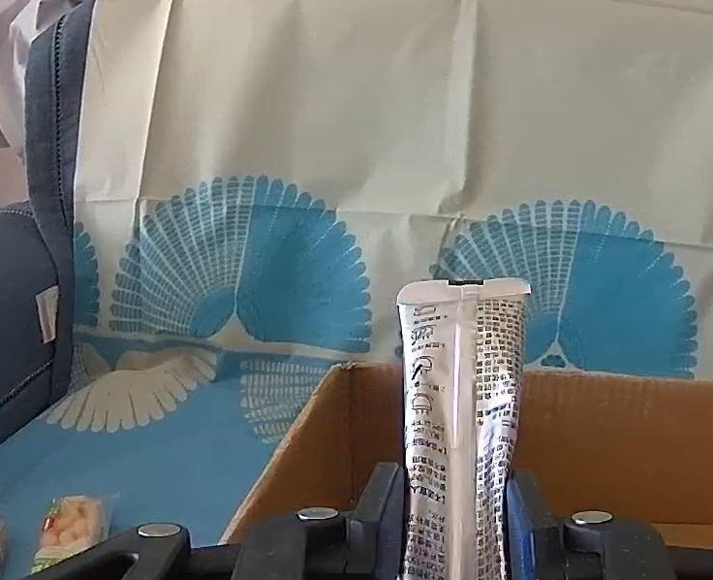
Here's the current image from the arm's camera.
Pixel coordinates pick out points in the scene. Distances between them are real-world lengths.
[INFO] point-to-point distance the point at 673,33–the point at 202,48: 450 millimetres
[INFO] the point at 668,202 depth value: 603 millimetres
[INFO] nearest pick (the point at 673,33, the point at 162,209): The point at 673,33
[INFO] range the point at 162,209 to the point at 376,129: 218 millimetres
